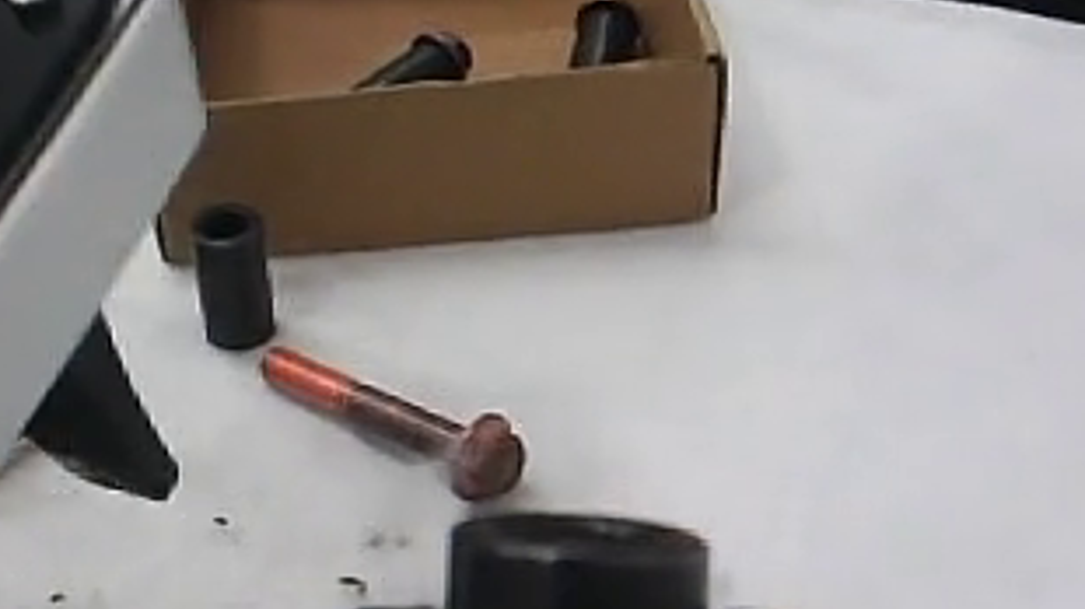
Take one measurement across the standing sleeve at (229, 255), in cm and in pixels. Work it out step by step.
Real span ≈ 3.6 cm
Opposite edges: (223, 204), (242, 350)
Span in the image = √((242 − 223)² + (350 − 204)²) = 147 px
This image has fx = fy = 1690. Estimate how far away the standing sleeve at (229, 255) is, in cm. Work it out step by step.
Depth = focal length × real span ÷ span in the image = 1690 × 3.6 ÷ 147 = 41.4 cm
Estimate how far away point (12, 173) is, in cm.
18.7
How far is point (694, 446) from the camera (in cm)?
39.8
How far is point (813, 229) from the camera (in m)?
0.47
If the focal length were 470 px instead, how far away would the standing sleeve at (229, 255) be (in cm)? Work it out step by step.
Depth = focal length × real span ÷ span in the image = 470 × 3.6 ÷ 147 = 11.5 cm
